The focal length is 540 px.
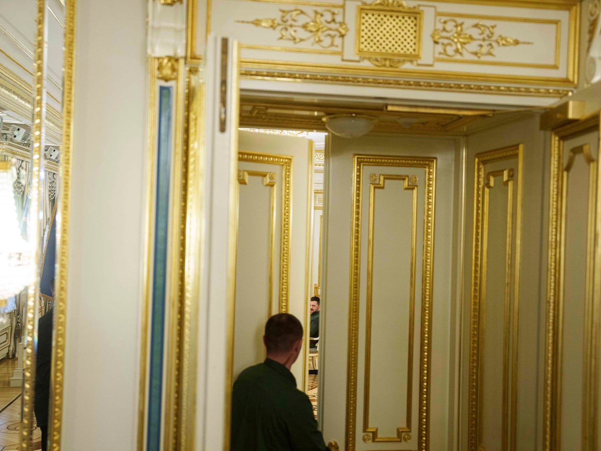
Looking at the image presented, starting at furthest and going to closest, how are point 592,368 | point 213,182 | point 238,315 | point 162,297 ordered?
point 238,315
point 162,297
point 592,368
point 213,182

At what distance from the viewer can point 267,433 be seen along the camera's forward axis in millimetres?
2165

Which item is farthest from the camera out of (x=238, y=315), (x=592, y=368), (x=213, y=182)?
(x=238, y=315)

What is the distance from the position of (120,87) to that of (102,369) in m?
0.98

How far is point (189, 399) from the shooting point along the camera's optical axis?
1824 millimetres

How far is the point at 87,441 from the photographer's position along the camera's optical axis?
6.18ft

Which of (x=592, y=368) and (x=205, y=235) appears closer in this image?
(x=205, y=235)

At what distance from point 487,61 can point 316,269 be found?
646cm

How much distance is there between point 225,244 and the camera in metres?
1.20

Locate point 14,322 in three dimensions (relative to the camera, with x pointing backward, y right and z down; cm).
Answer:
(-221, -116, 40)

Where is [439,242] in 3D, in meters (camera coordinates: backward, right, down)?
(-2.82, 0.73, 0.09)

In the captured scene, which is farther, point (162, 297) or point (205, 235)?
point (162, 297)

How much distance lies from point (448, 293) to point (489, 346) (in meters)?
0.50

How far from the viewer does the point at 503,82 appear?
2007 millimetres

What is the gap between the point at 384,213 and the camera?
2816mm

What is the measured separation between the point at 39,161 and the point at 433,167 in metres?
1.86

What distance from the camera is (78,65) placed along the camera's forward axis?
186cm

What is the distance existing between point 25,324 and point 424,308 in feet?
6.13

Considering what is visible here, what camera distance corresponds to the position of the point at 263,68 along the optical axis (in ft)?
6.25

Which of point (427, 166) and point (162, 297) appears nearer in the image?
point (162, 297)

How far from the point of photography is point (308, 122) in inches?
106

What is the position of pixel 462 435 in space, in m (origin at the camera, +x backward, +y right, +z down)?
(-2.69, 0.81, 1.04)

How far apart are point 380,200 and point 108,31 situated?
1531mm
